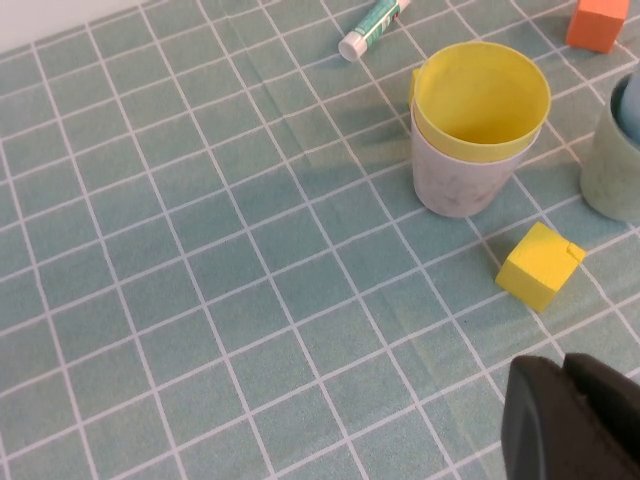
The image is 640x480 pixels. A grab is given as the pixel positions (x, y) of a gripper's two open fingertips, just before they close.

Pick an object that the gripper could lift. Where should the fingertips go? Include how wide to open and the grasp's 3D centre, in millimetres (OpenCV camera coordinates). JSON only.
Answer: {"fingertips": [[516, 333], [589, 243]], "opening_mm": 83, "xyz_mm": [148, 26, 392]}

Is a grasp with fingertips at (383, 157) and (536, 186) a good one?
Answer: No

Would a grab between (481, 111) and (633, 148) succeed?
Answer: No

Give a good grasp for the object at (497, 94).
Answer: [[400, 107], [547, 141]]

